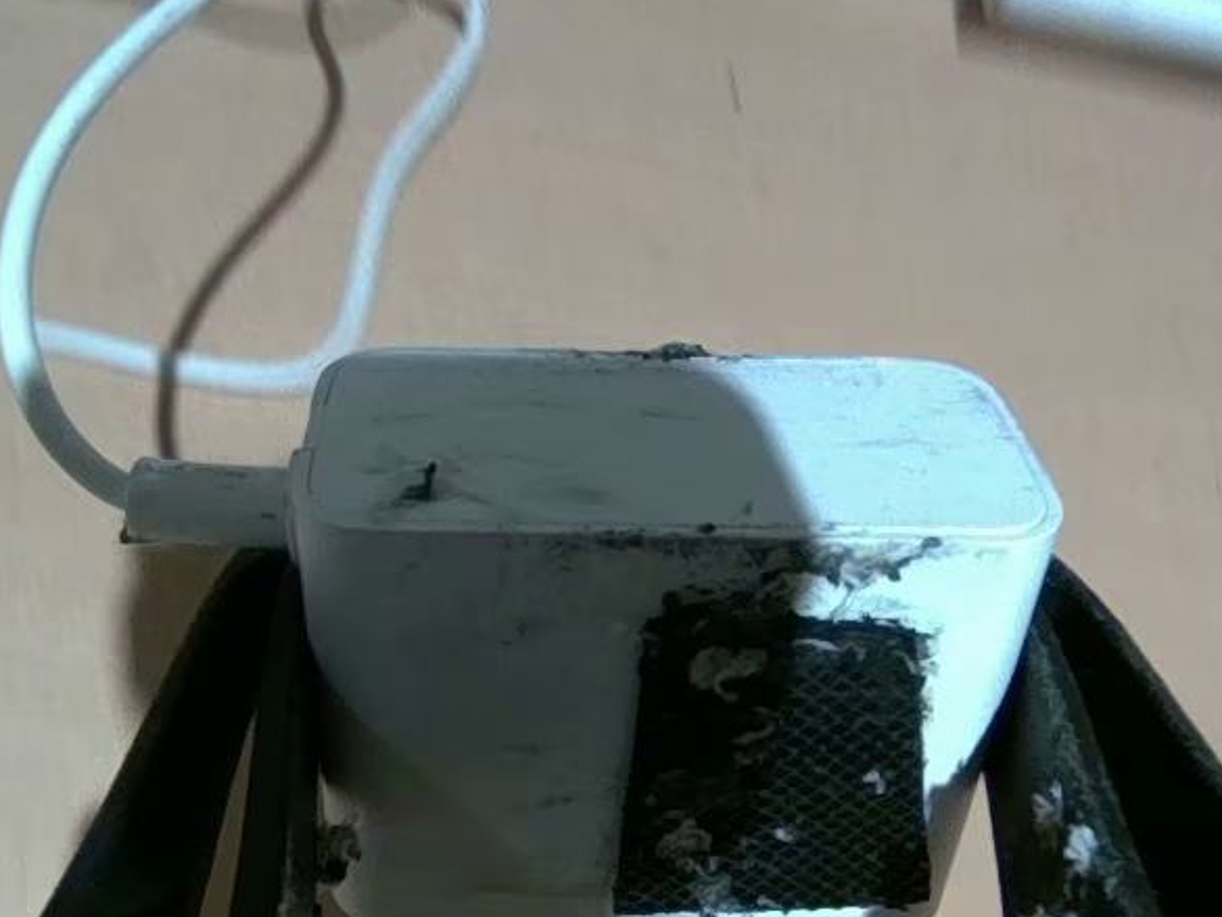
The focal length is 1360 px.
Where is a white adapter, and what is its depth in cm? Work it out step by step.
Location: (560, 504)
Edge pixels: (311, 632), (1019, 648)
Apparent span = √((1019 − 311)² + (648 − 632)²) = 708 px
Real span ≈ 5.5 cm
Distance = focal length × real span ÷ apparent span = 1360 × 5.5 ÷ 708 = 10.6 cm
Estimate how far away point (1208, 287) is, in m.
0.27
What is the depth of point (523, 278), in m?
0.25
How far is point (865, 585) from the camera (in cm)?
10.0
